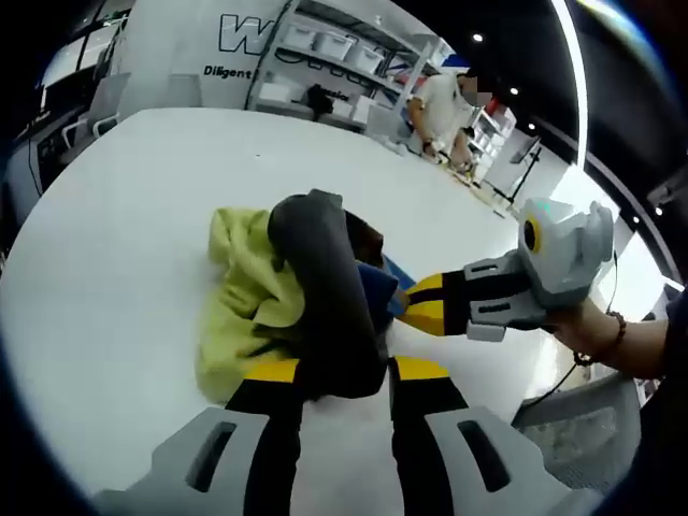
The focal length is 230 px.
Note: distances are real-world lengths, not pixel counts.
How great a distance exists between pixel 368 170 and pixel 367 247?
0.442 meters

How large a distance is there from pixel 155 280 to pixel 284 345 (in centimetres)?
13.4

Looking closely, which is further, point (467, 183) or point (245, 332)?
point (467, 183)

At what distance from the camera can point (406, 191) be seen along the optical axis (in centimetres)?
58.2

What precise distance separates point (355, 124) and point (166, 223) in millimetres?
2363

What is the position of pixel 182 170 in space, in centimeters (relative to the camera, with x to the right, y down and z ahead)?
(-27.1, -14.1, 27.6)

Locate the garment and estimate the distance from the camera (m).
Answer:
[296, 296], 0.127 m

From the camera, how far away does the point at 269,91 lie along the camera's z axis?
1466 mm

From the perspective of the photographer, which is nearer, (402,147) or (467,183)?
(402,147)

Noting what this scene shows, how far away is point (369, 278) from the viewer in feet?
0.431

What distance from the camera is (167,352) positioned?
11.4 cm

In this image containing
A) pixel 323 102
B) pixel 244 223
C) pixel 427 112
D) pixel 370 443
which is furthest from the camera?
pixel 323 102

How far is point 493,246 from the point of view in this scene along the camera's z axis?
0.582m

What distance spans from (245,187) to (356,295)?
0.913 feet

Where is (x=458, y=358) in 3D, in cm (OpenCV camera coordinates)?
(12.2, 11.3, 21.6)

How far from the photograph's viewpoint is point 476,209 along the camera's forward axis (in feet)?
2.889

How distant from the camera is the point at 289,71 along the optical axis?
180.9 centimetres

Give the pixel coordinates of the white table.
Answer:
(118,204)

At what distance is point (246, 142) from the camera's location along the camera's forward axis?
0.448 m
